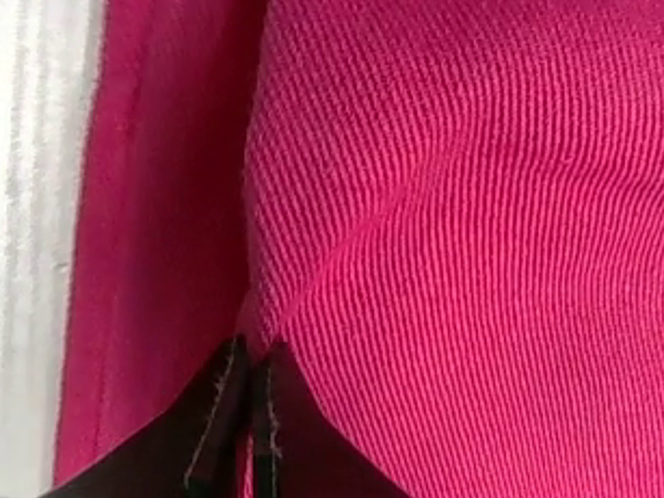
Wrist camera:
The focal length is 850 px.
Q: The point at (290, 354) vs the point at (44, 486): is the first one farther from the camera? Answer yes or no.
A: No.
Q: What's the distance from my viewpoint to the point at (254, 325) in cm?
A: 14.0
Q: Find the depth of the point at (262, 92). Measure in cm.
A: 13.9
